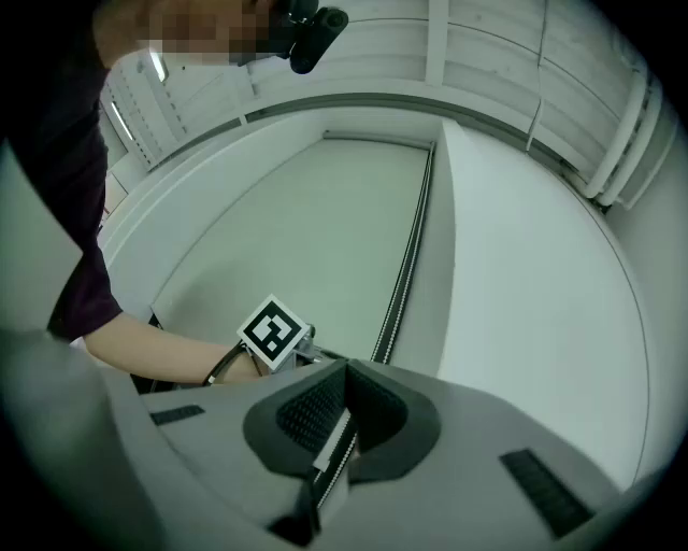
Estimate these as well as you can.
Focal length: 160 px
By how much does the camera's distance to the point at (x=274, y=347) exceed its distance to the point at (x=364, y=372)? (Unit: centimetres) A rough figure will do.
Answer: 9 cm.
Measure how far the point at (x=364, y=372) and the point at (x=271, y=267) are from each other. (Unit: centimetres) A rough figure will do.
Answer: 42 cm.
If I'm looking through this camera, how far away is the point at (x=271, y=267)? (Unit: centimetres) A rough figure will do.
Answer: 44 cm.
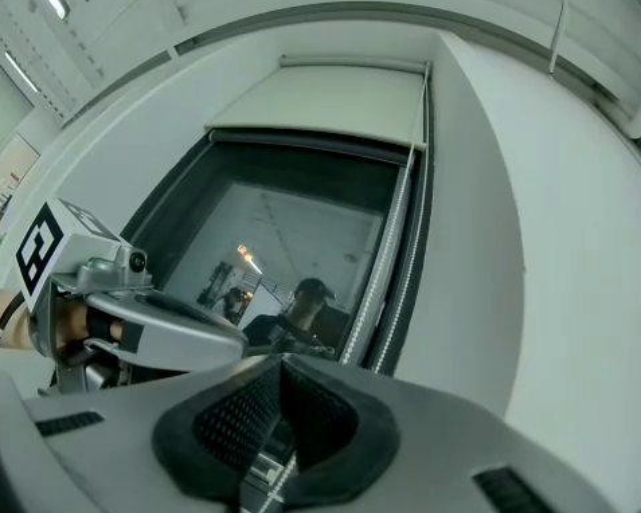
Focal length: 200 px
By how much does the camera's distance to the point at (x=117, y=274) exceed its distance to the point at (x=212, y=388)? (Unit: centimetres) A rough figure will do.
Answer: 5 cm.
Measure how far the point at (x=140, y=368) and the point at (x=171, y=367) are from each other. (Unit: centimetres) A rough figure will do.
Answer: 5 cm.
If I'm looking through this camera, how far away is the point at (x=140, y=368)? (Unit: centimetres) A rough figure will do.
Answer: 11 cm.
